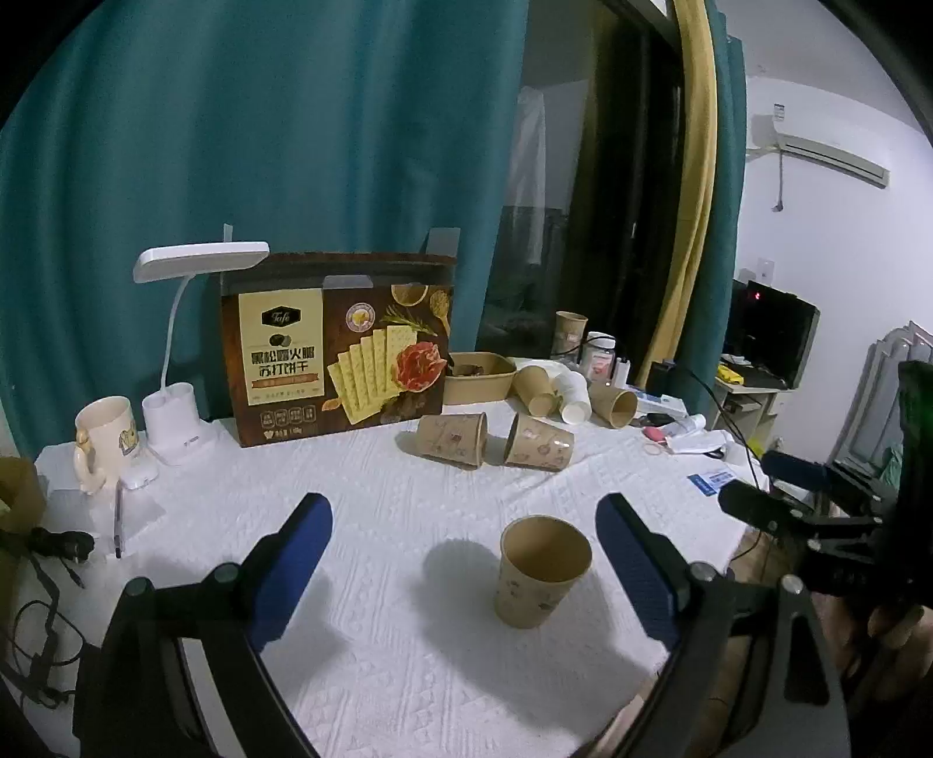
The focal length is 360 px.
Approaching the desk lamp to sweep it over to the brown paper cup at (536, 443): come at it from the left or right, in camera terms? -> left
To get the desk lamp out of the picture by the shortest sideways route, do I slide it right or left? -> left
